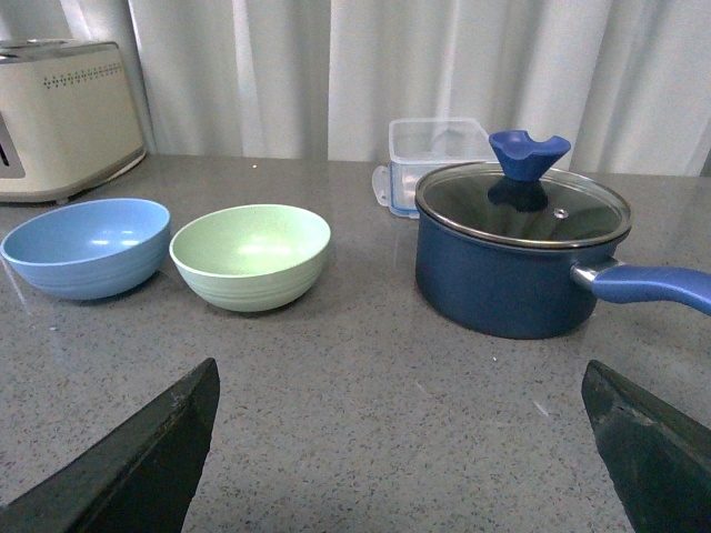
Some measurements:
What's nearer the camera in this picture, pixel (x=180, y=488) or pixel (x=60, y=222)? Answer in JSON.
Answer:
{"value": "pixel (x=180, y=488)"}
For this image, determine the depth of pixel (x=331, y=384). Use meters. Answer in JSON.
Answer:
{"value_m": 0.306}
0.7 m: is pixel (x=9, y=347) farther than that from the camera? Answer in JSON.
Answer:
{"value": false}
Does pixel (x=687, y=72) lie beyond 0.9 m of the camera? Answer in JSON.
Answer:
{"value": false}
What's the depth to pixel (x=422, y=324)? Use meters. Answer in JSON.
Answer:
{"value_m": 0.364}
